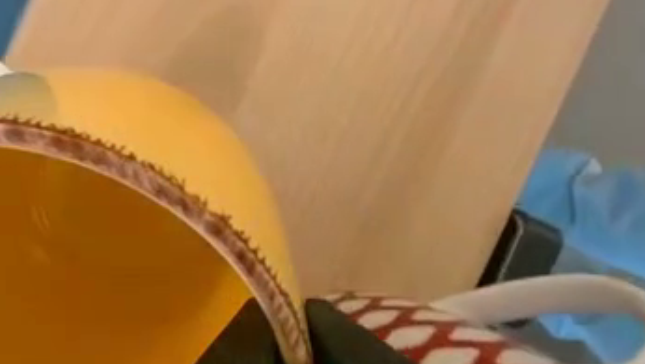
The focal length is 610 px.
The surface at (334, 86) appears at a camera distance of 0.211 m.
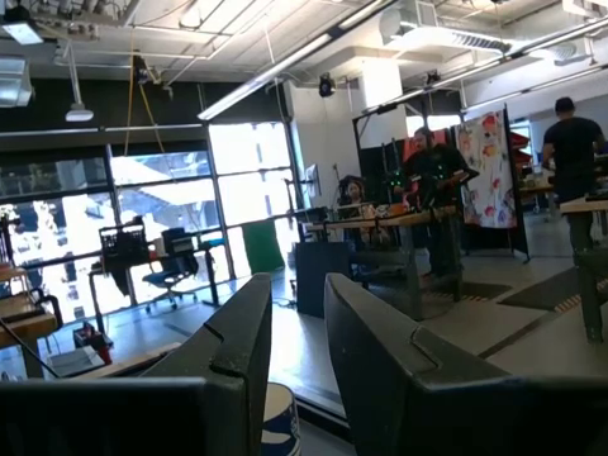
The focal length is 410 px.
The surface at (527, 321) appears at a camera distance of 2.262 m.
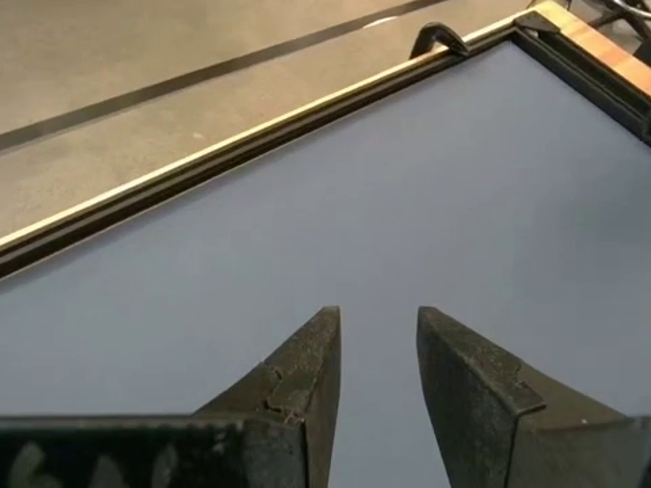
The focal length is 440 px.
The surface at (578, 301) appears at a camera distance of 0.470 m.
